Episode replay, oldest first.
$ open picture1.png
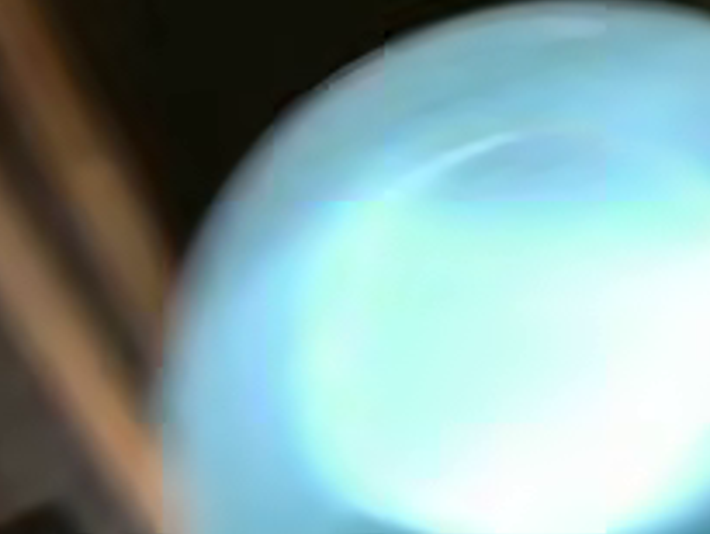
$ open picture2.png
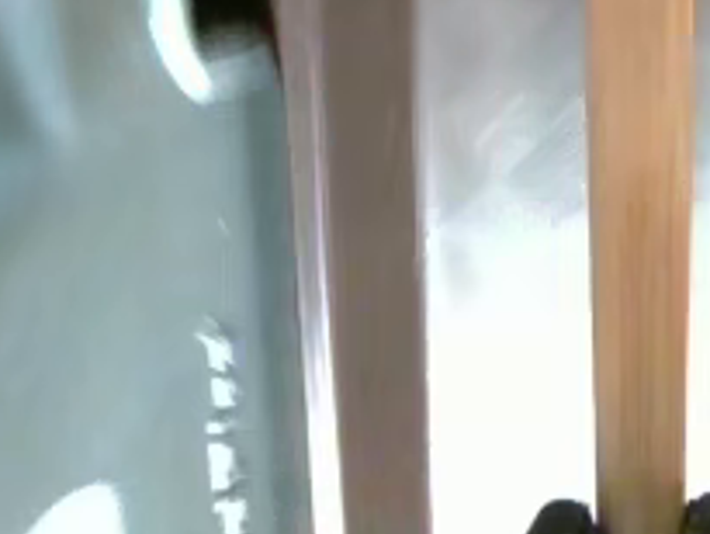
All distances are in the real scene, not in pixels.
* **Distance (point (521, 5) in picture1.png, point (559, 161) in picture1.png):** 3.2 centimeters
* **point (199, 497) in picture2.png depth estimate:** 14.6 centimeters
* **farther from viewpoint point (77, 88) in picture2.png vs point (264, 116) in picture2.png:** point (264, 116) in picture2.png
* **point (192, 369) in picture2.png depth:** 14.2 centimeters
